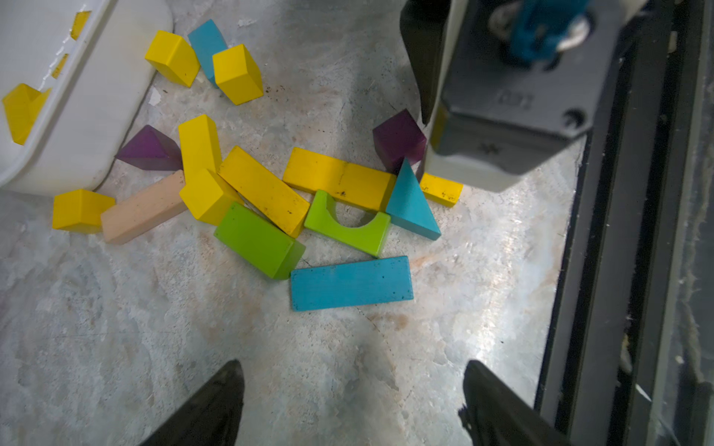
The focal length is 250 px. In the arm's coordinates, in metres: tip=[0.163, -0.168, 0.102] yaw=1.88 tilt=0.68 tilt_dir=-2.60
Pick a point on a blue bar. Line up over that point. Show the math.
Blue bar: at (350, 283)
Spot straight below the gripper: (376, 323)
Error right in the image ≈ -0.017 m
Error up in the image ≈ 0.029 m
Image right, in the arm's axes = (cos(yaw), sin(yaw)) = (cos(1.88), sin(1.88)) = (-0.304, 0.953)
Image up, in the arm's axes = (-sin(yaw), cos(yaw)) = (-0.953, -0.304)
Move = error right × image right + error up × image up = -0.017 × (-0.304, 0.953) + 0.029 × (-0.953, -0.304) = (-0.022, -0.025) m
Goal = tip + move = (0.163, -0.168) + (-0.022, -0.025) = (0.141, -0.193) m
Distance to move = √((-0.022)² + (-0.025)²) = 0.033 m
Lined up before moving (within 0.02 m)? 0.033 ≥ 0.02, so no
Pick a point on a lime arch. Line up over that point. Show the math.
Lime arch: at (346, 235)
Spot straight below the gripper: (376, 323)
Error right in the image ≈ -0.017 m
Error up in the image ≈ 0.060 m
Image right, in the arm's axes = (cos(yaw), sin(yaw)) = (cos(1.88), sin(1.88)) = (-0.304, 0.953)
Image up, in the arm's axes = (-sin(yaw), cos(yaw)) = (-0.953, -0.304)
Move = error right × image right + error up × image up = -0.017 × (-0.304, 0.953) + 0.060 × (-0.953, -0.304) = (-0.052, -0.034) m
Goal = tip + move = (0.163, -0.168) + (-0.052, -0.034) = (0.111, -0.202) m
Distance to move = √((-0.052)² + (-0.034)²) = 0.062 m
Lined up before moving (within 0.02 m)? 0.062 ≥ 0.02, so no
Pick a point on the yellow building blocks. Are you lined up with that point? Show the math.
Yellow building blocks: at (262, 188)
Spot straight below the gripper: (376, 323)
Error right in the image ≈ -0.090 m
Error up in the image ≈ 0.100 m
Image right, in the arm's axes = (cos(yaw), sin(yaw)) = (cos(1.88), sin(1.88)) = (-0.304, 0.953)
Image up, in the arm's axes = (-sin(yaw), cos(yaw)) = (-0.953, -0.304)
Move = error right × image right + error up × image up = -0.090 × (-0.304, 0.953) + 0.100 × (-0.953, -0.304) = (-0.068, -0.116) m
Goal = tip + move = (0.163, -0.168) + (-0.068, -0.116) = (0.095, -0.284) m
Distance to move = √((-0.068)² + (-0.116)²) = 0.134 m
Lined up (within 0.02 m)? 0.134 ≥ 0.02, so no
